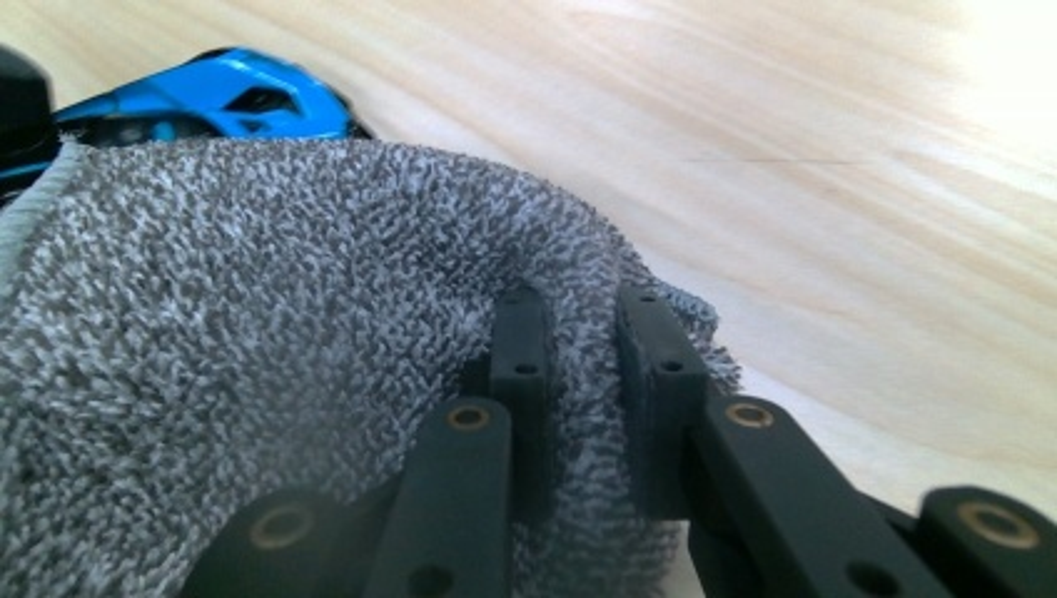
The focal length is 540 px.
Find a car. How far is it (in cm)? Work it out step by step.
Pixel: (235, 93)
Edge pixels: (82, 99), (337, 92)
Size in pixels = √((337 - 82)² + (99 - 92)²) = 255 px
Actual size ≈ 6.5 cm
Distance = focal length × actual size / size in pixels = 540 × 6.5 / 255 = 13.8 cm
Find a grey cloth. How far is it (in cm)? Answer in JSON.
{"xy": [250, 285], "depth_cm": 7.4}
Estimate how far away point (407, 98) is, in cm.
16.2
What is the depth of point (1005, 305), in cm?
12.2
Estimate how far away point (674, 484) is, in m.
0.07
